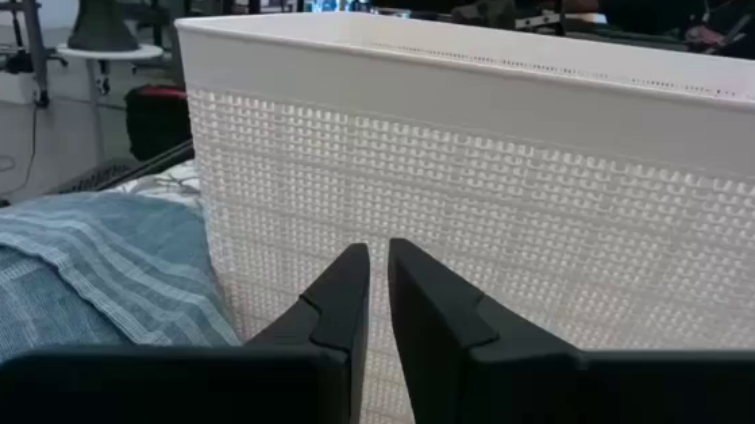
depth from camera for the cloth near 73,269 I'd say 18.1 centimetres.
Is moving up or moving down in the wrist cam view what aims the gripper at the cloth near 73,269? Needs to go down.
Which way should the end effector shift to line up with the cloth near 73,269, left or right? Going by the photo, left.
